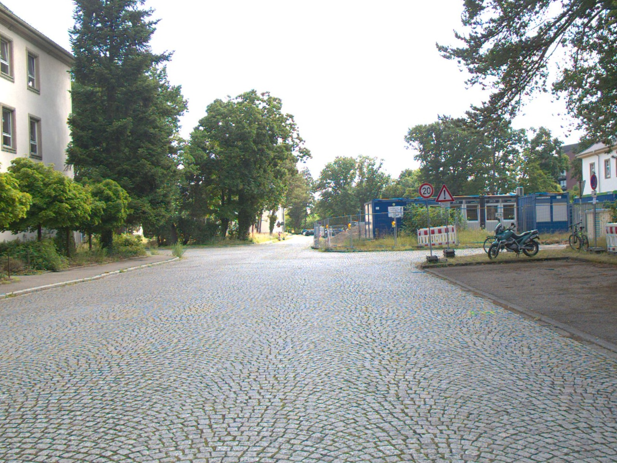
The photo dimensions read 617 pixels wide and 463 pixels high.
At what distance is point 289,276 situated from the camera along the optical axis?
19.9 meters

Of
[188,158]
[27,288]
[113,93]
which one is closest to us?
[27,288]

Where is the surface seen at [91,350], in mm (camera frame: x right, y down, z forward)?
(-2766, 1446, 8139)

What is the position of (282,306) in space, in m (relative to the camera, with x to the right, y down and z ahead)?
(-0.51, 1.40, 12.43)

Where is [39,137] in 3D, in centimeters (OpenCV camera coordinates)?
(-1512, -503, 3602)

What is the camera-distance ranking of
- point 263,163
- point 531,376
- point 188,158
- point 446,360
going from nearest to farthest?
1. point 531,376
2. point 446,360
3. point 188,158
4. point 263,163

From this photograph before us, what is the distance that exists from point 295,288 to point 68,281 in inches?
399

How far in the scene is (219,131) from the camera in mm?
68847

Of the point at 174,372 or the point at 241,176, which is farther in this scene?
the point at 241,176

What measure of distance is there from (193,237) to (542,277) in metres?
57.6

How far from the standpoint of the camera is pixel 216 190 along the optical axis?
76428 millimetres

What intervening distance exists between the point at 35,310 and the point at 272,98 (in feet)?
216

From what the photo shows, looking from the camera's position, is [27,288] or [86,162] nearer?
[27,288]

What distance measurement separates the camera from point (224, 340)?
884 centimetres

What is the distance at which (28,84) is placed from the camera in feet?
114

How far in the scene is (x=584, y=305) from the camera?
37.9 feet

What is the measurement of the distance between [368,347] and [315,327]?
6.04 feet

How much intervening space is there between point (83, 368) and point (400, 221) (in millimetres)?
35956

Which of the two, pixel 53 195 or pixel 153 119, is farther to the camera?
pixel 153 119

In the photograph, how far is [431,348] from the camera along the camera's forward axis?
802cm

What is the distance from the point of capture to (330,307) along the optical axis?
1205 cm

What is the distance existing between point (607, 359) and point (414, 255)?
23.5m

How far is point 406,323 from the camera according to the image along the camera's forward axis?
33.4 ft
